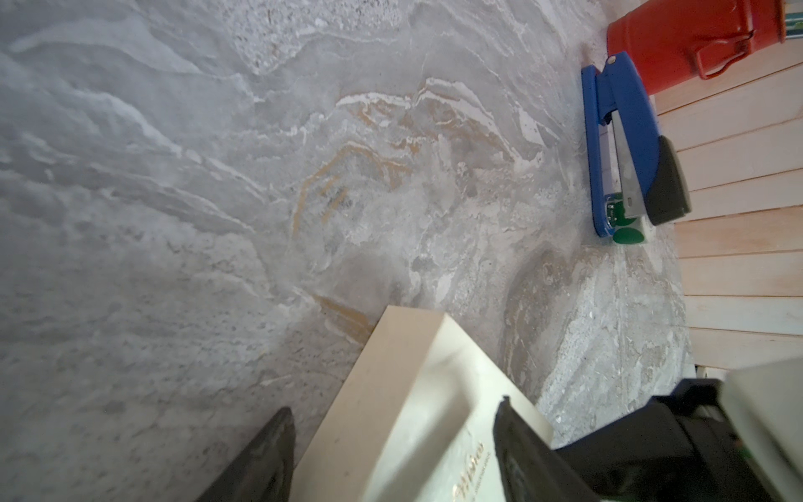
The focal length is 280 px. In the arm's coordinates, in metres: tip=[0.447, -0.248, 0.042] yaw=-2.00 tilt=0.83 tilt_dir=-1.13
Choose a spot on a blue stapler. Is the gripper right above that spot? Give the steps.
Blue stapler: at (653, 192)
Where the gripper would land: (394, 415)
Error right in the picture ≈ 0.251 m
Error up in the picture ≈ 0.117 m
Picture right, in the arm's axes = (cos(yaw), sin(yaw)) = (cos(-2.00), sin(-2.00)) = (-0.416, -0.909)
Picture up, in the arm's axes = (-sin(yaw), cos(yaw)) = (0.909, -0.416)
Move = error right × picture right + error up × picture up = 0.251 × (-0.416, -0.909) + 0.117 × (0.909, -0.416) = (0.002, -0.277) m
New position = tip + move = (0.447, -0.248) + (0.002, -0.277) = (0.449, -0.525) m
Length of the move = √(0.002² + (-0.277)²) = 0.277 m
Lined up (within 0.02 m)? 0.277 ≥ 0.02, so no
